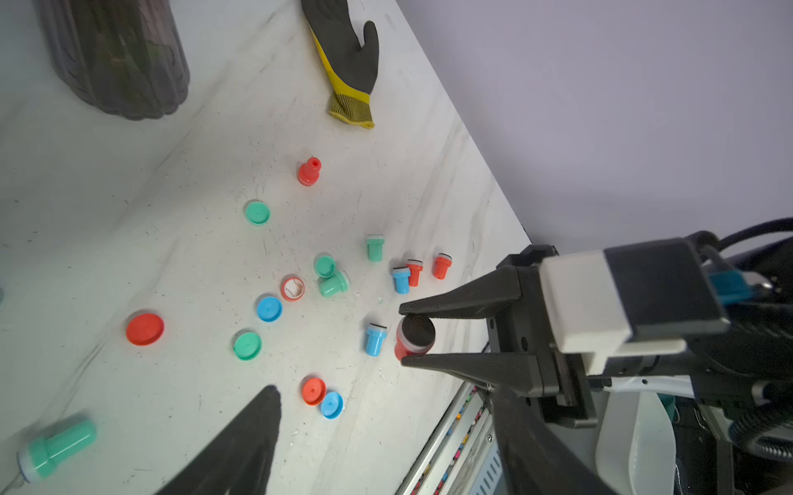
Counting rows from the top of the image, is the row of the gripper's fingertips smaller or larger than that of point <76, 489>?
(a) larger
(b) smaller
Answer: b
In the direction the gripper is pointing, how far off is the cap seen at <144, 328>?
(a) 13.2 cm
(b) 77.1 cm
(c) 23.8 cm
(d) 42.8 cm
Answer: a
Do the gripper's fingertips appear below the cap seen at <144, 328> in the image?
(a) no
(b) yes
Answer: b
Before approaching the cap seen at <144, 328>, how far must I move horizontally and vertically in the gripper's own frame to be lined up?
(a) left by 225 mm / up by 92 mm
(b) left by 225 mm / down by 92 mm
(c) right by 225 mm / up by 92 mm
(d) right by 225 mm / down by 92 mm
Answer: b
